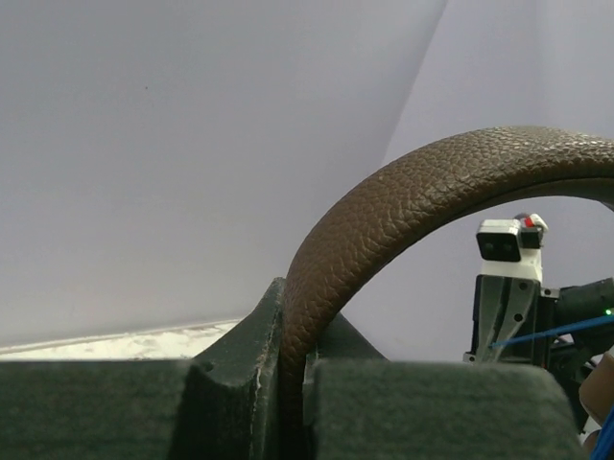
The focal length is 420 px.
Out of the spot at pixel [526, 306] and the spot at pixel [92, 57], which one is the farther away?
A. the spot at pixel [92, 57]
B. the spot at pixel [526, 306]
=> A
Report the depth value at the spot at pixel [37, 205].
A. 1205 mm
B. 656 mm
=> B
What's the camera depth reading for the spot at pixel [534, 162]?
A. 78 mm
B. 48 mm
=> A
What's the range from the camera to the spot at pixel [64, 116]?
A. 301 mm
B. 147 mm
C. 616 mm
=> C
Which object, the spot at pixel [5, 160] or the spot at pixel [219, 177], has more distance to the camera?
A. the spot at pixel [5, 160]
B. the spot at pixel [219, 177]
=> B
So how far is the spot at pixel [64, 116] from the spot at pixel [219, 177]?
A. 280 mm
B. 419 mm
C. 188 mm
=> A
